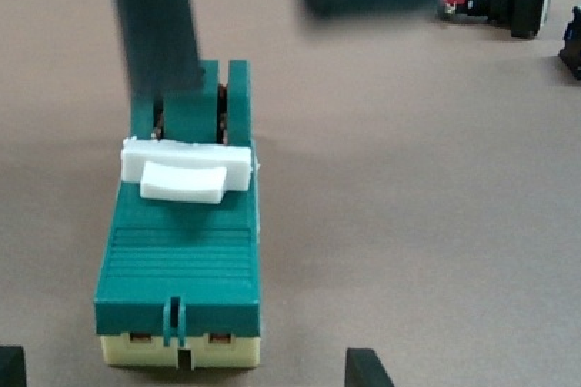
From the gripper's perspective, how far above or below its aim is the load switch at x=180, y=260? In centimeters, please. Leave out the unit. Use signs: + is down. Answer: -3.9
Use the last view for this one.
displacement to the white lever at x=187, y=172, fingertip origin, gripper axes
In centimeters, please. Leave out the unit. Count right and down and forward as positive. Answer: 0.1, -6.2, 0.6
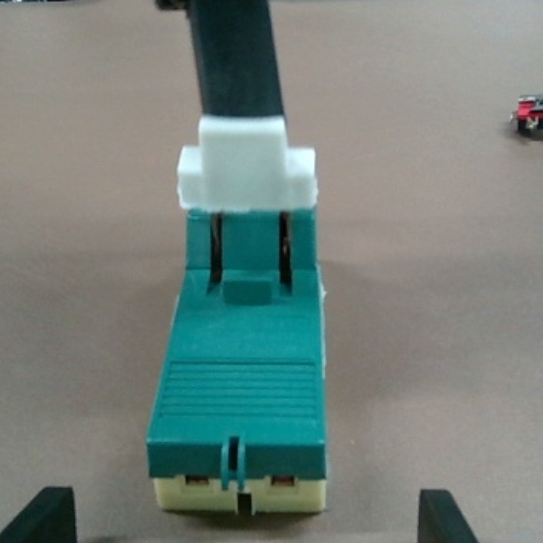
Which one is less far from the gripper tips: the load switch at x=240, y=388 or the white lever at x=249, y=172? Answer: load switch
